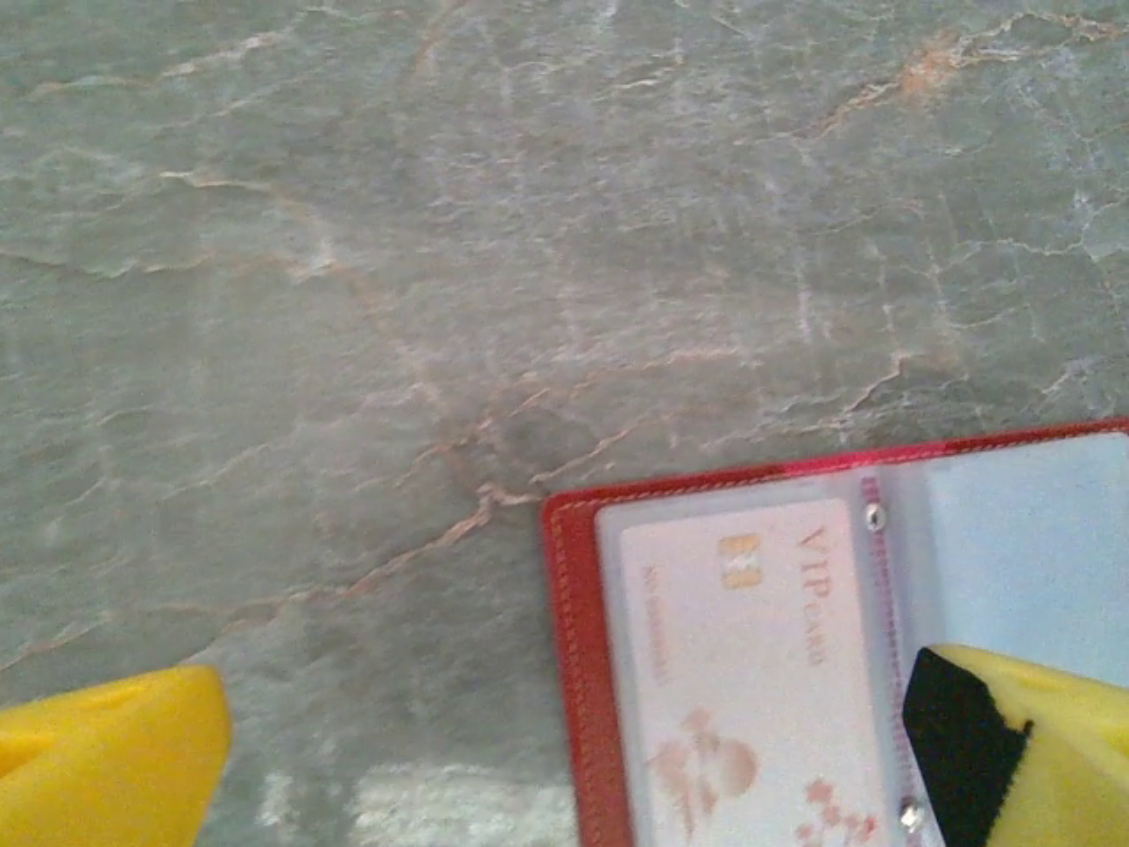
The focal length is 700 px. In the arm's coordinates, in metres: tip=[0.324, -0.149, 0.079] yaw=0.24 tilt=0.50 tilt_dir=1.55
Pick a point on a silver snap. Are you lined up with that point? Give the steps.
Silver snap: at (875, 516)
Going straight down, the gripper lands at: (527, 583)
Gap right in the picture ~ 0.086 m
Gap up in the picture ~ 0.013 m
Picture right, in the arm's axes = (cos(yaw), sin(yaw)) = (cos(0.24), sin(0.24)) = (0.971, 0.238)
Picture up, in the arm's axes = (-sin(yaw), cos(yaw)) = (-0.238, 0.971)
Move = gap right * picture right + gap up * picture up = 0.086 * (0.971, 0.238) + 0.013 * (-0.238, 0.971) = (0.080, 0.033) m
Target = tip + move = (0.324, -0.149) + (0.080, 0.033) = (0.404, -0.116) m
Distance to move = sqrt(0.080**2 + 0.033**2) = 0.087 m
Lined up (within 0.02 m)? 0.087 >= 0.02, so no
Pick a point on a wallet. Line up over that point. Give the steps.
Wallet: at (747, 613)
Going straight down, the gripper lands at: (527, 583)
Gap right in the picture ~ 0.051 m
Gap up in the picture ~ -0.007 m
Picture right, in the arm's axes = (cos(yaw), sin(yaw)) = (cos(0.24), sin(0.24)) = (0.971, 0.238)
Picture up, in the arm's axes = (-sin(yaw), cos(yaw)) = (-0.238, 0.971)
Move = gap right * picture right + gap up * picture up = 0.051 * (0.971, 0.238) + (-0.007) * (-0.238, 0.971) = (0.051, 0.005) m
Target = tip + move = (0.324, -0.149) + (0.051, 0.005) = (0.375, -0.144) m
Distance to move = sqrt(0.051**2 + 0.005**2) = 0.051 m
Lined up already (within 0.02 m)? 0.051 >= 0.02, so no
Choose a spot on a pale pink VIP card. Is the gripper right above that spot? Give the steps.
Pale pink VIP card: at (747, 715)
Going straight down, the gripper lands at: (527, 583)
Gap right in the picture ~ 0.050 m
Gap up in the picture ~ -0.031 m
Picture right, in the arm's axes = (cos(yaw), sin(yaw)) = (cos(0.24), sin(0.24)) = (0.971, 0.238)
Picture up, in the arm's axes = (-sin(yaw), cos(yaw)) = (-0.238, 0.971)
Move = gap right * picture right + gap up * picture up = 0.050 * (0.971, 0.238) + (-0.031) * (-0.238, 0.971) = (0.056, -0.018) m
Target = tip + move = (0.324, -0.149) + (0.056, -0.018) = (0.380, -0.167) m
Distance to move = sqrt(0.056**2 + (-0.018)**2) = 0.059 m
Lined up (within 0.02 m)? 0.059 >= 0.02, so no
